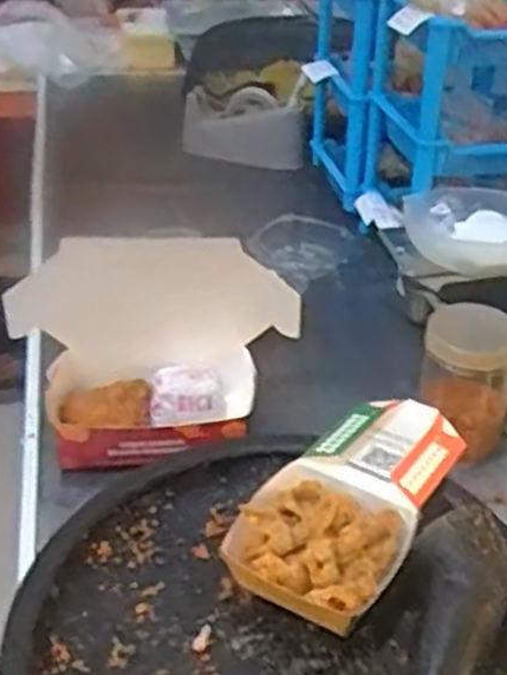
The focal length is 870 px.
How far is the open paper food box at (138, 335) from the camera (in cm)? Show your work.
Edges: (7, 329), (301, 329)
Physical size ~ 26.9 cm
Size in the image = 301 - 7 = 294 px
Distance = focal length * physical size / size in the image = 870 * 26.9 / 294 = 79.6 cm
